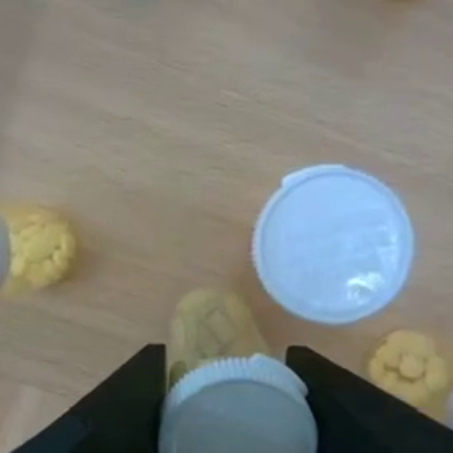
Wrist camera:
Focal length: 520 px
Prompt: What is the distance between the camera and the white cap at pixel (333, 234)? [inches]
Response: 3.4 in.

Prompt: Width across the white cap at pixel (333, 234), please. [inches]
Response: 1.0 in.

